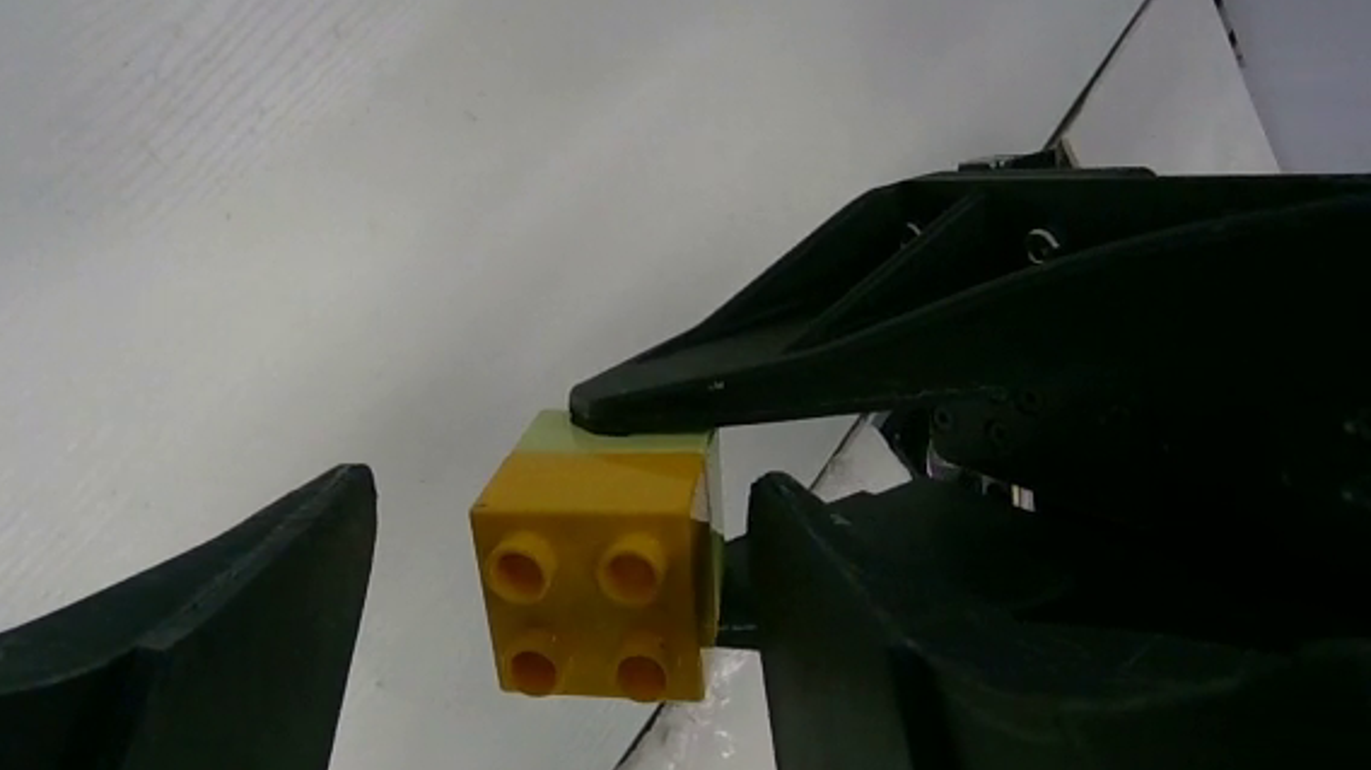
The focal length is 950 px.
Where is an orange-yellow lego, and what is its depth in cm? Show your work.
Location: (594, 541)
Edges: (594, 438), (594, 696)
Apparent size = 696 − 438 = 258 px
True size ≈ 3.9 cm
Distance = focal length × true size / apparent size = 950 × 3.9 / 258 = 14.4 cm
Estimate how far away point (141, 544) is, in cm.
27.9
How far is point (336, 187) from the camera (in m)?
0.304
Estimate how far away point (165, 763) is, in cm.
8.0
